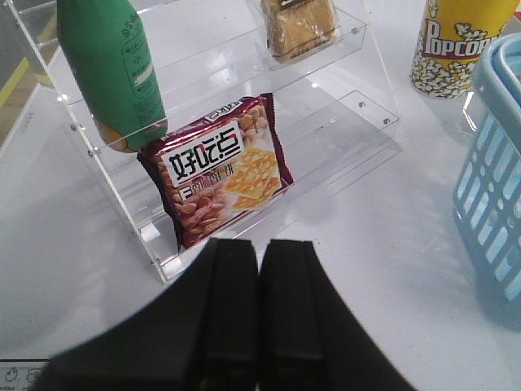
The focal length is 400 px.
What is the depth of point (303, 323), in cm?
7.9
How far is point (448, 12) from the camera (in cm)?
49.1
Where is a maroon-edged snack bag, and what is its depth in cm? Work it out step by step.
Location: (217, 169)
Endpoints: (162, 198), (278, 140)
Size in the image = √((278 - 162)² + (198 - 140)²) = 130 px
True size ≈ 13.7 cm
Distance from the camera = focal length · true size / size in the image = 400 · 13.7 / 130 = 42.2 cm
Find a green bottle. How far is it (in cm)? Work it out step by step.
Location: (102, 38)
Endpoints: (77, 80), (151, 62)
Size in the image = √((151 - 77)² + (80 - 62)²) = 76 px
True size ≈ 6.2 cm
Distance from the camera = focal length · true size / size in the image = 400 · 6.2 / 76 = 32.6 cm
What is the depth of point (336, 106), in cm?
58.1
